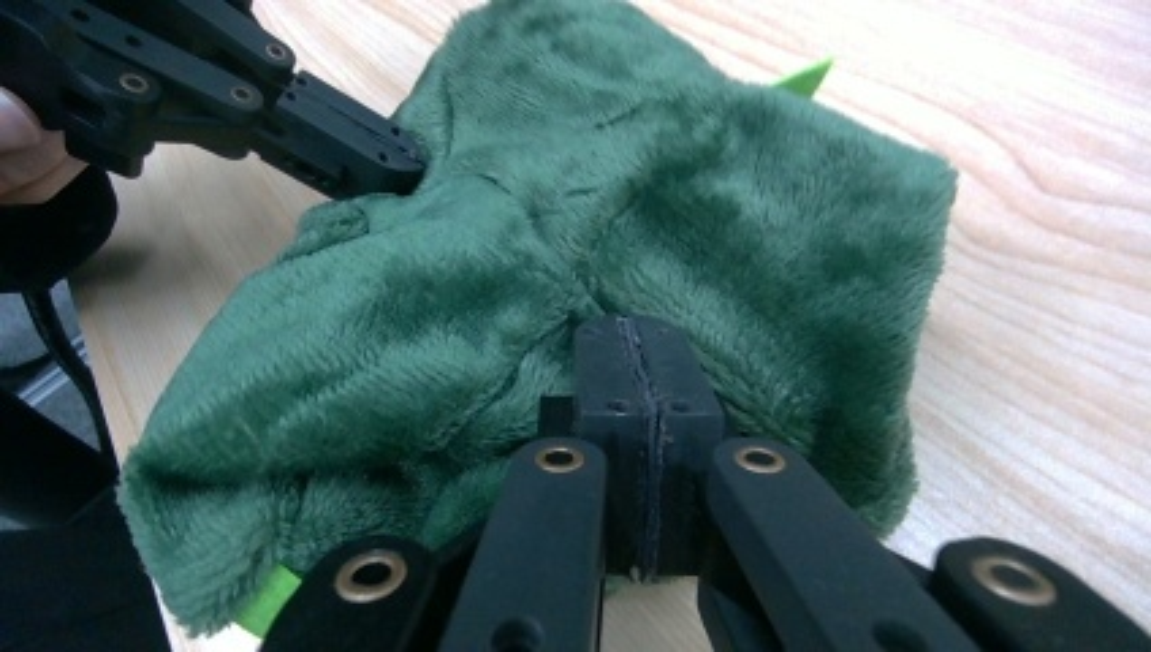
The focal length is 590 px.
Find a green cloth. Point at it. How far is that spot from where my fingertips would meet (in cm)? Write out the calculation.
Where the fingertips would meet: pixel (621, 359), depth ≈ 11.2 cm
Green cloth: pixel (644, 186), depth ≈ 13.2 cm
Ahead = object depth − fingertip depth = 13.2 − 11.2 = 2.0 cm
Right of the fingertips ≈ 0.7 cm
Down from the fingertips ≈ -3.8 cm
Straight-line distance = √(ahead² + right² + down²) = √(2.0² + 0.7² + (-3.8)²) = 4.4 cm
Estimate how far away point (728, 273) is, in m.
0.128
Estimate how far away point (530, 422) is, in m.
0.105
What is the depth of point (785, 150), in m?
0.111
